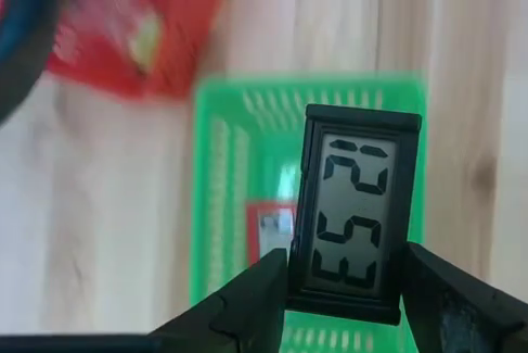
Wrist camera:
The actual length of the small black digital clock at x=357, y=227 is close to 6.4 cm.
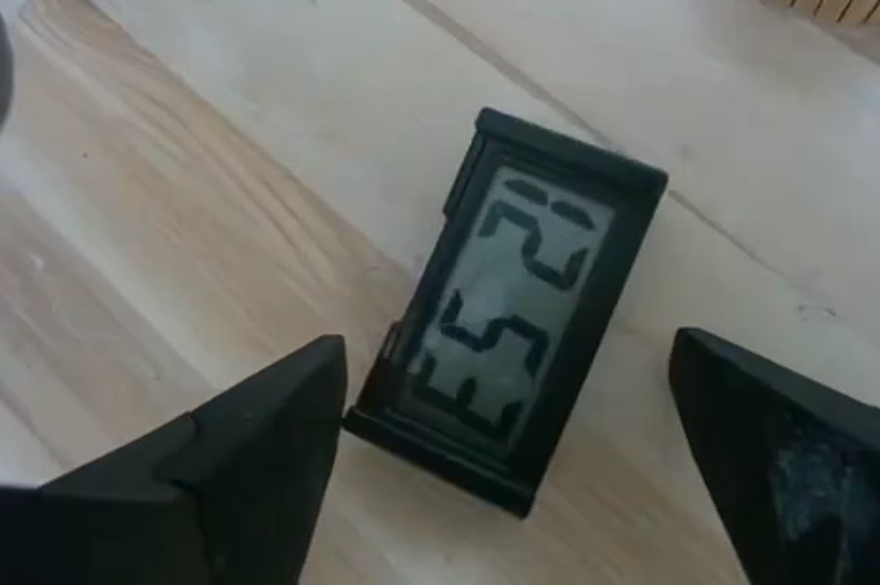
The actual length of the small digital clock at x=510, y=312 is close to 6.3 cm.
